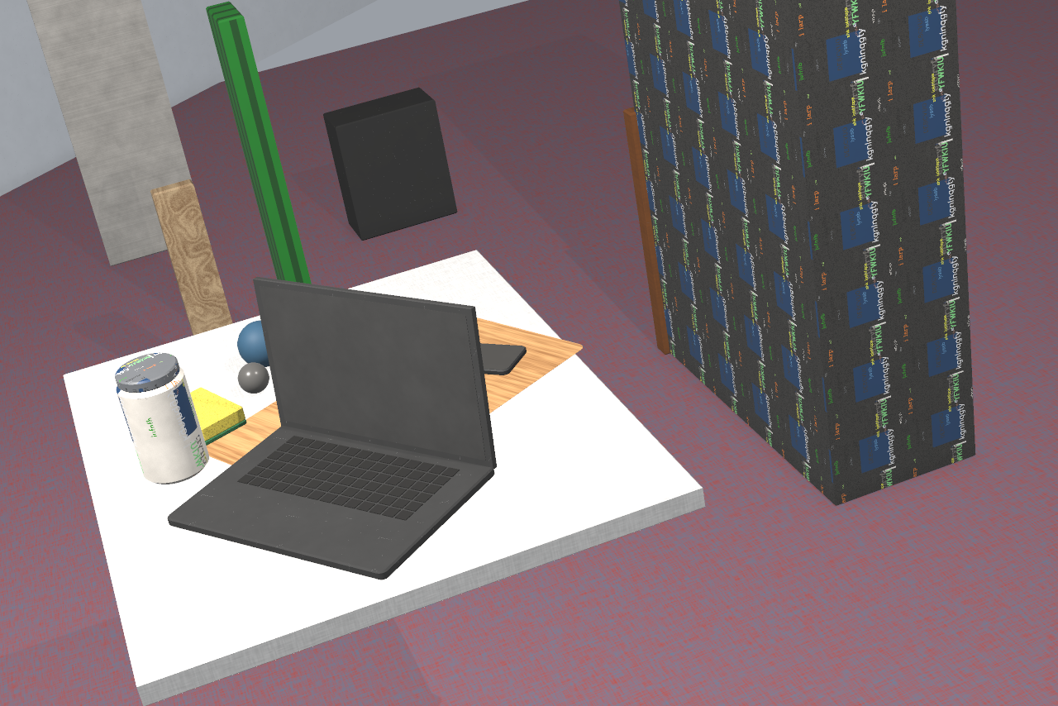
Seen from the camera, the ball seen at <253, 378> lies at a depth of 2.19 meters.
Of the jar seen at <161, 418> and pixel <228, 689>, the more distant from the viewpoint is pixel <228, 689>.
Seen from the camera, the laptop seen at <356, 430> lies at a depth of 2.02 meters.
